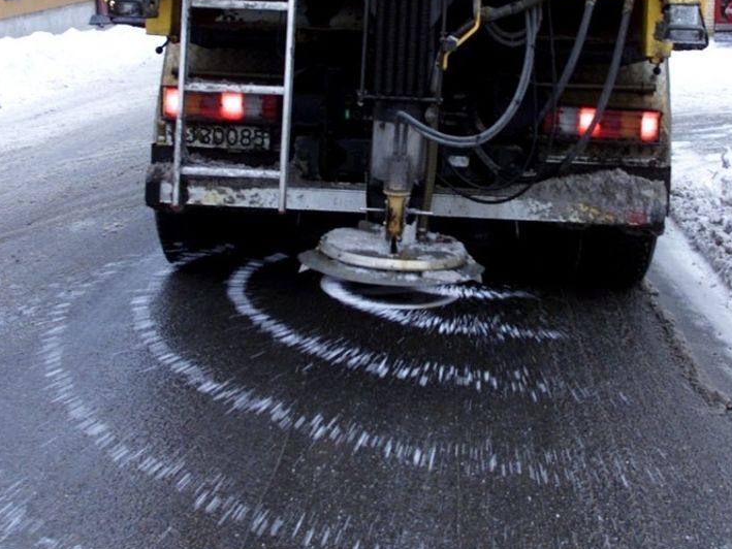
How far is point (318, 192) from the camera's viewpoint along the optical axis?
633 centimetres

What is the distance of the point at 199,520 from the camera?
164 inches

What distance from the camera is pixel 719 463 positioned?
4.71 m

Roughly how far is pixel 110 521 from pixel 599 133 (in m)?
3.49

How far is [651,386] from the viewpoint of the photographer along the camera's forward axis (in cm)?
556

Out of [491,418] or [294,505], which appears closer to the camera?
[294,505]

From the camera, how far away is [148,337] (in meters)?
6.06

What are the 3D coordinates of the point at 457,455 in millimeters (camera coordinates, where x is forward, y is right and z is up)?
(4737, 334, -659)

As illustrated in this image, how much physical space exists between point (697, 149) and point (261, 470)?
27.5ft

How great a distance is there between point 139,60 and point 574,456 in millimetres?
18532

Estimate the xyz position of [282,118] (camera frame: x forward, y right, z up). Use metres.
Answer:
(6.30, -0.40, 0.75)

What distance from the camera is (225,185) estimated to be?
6.36 m

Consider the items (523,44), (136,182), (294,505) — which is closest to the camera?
(294,505)

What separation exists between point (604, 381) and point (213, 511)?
208 centimetres

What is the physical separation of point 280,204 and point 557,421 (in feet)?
5.77

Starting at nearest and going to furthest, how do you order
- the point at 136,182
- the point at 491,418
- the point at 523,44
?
the point at 491,418, the point at 523,44, the point at 136,182

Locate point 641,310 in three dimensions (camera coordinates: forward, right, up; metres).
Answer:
(6.81, 1.45, -0.19)

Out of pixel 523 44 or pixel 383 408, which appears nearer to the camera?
pixel 383 408

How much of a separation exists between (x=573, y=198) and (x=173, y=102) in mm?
2049

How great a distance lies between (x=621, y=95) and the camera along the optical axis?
666 cm

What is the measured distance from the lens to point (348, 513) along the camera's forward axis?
4239 millimetres

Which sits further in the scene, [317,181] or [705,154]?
[705,154]

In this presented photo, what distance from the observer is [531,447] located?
4.84m
